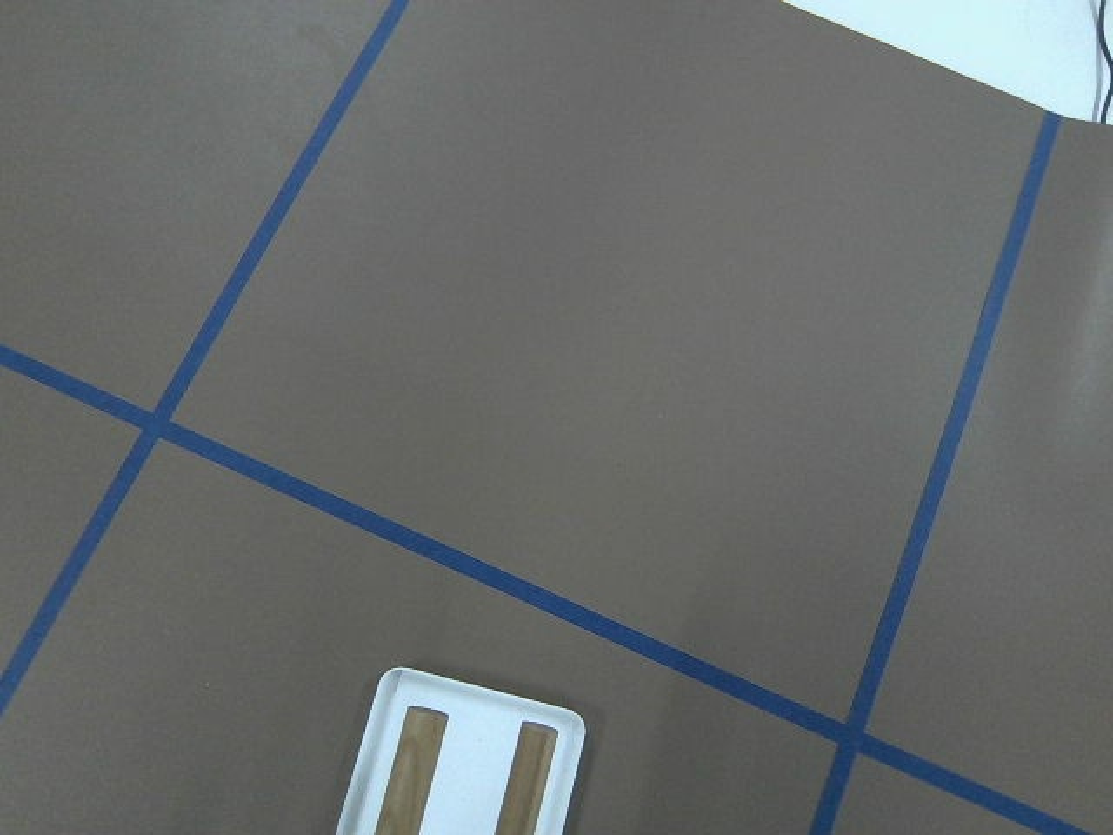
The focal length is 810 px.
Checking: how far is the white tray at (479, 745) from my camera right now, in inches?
Estimated at 15.7 inches.
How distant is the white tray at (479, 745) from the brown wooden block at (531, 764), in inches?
I get 4.0 inches.
